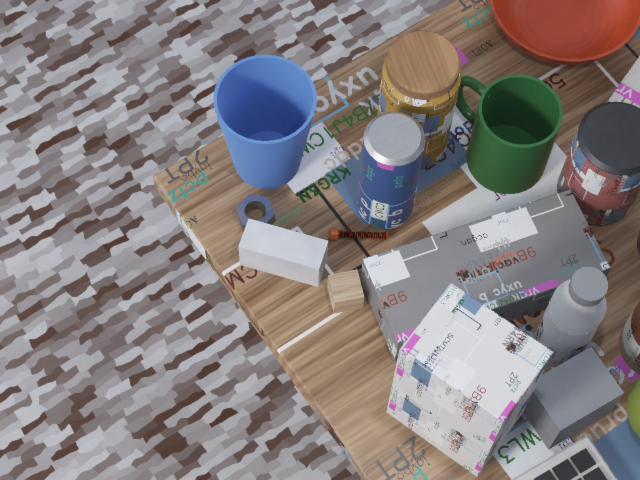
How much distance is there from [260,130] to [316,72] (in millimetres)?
907

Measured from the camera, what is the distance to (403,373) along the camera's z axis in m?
1.08

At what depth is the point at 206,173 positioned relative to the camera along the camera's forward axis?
128.0cm

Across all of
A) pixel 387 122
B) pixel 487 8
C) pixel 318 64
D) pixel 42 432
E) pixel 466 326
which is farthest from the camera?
pixel 318 64

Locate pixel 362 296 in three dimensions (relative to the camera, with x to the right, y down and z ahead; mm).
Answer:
(38, 51, 1201)

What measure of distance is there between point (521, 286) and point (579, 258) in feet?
0.20

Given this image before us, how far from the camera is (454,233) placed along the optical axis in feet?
3.95

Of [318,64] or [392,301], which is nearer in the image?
[392,301]

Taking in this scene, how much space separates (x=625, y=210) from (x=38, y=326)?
1034mm

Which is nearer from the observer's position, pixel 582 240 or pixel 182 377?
pixel 582 240

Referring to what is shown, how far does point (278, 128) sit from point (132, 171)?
0.85 m

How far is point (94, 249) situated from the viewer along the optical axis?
204.4 centimetres

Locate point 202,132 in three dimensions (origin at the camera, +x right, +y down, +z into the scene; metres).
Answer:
(-0.187, -0.171, 2.133)

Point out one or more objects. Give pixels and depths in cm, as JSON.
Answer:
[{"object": "mug", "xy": [515, 122], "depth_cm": 129.7}, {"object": "bolt", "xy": [352, 234], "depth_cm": 124.7}]

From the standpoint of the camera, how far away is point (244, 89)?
1232 mm

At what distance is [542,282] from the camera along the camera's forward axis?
3.888ft

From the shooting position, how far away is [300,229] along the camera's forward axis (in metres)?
1.26

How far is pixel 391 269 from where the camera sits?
3.897ft
